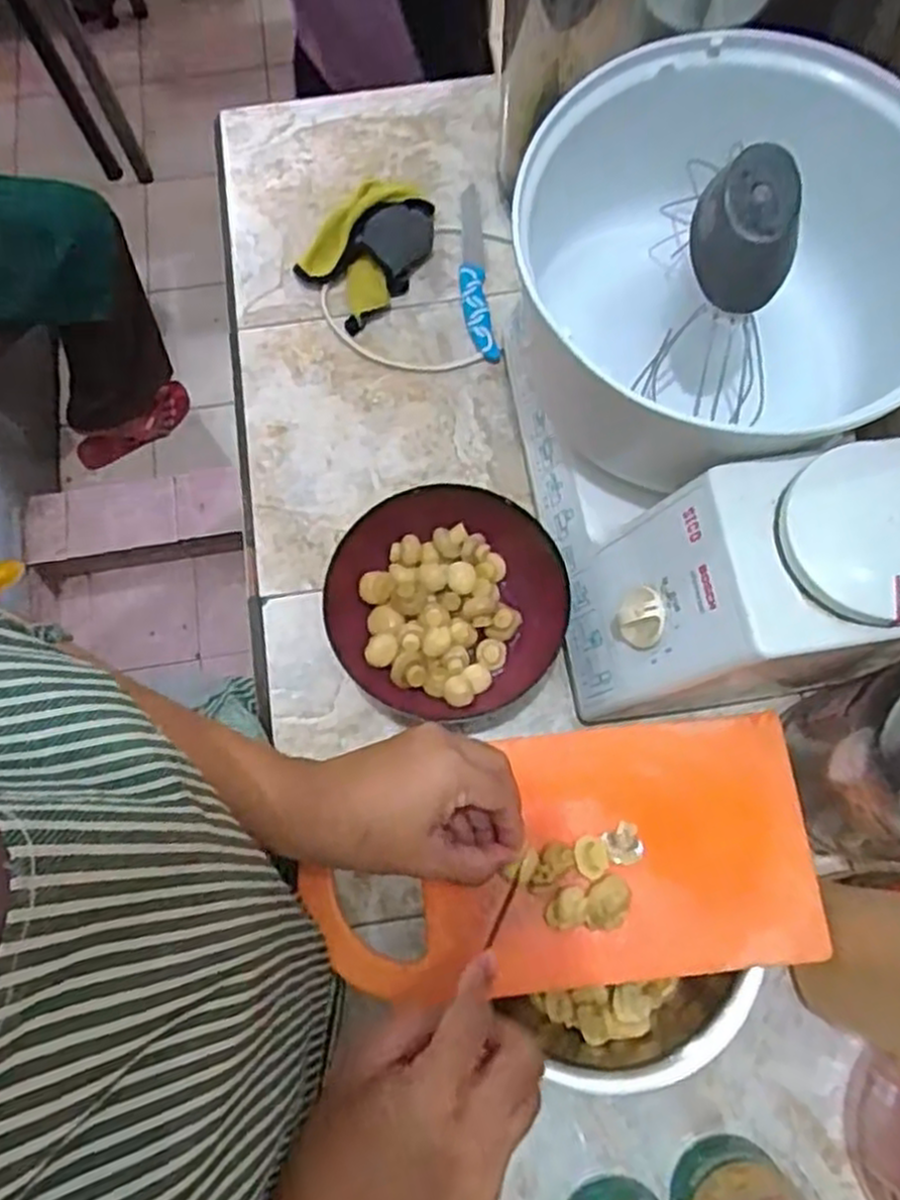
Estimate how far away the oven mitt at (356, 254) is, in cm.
67.9
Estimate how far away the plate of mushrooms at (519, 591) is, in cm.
55.1
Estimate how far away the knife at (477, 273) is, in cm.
68.1
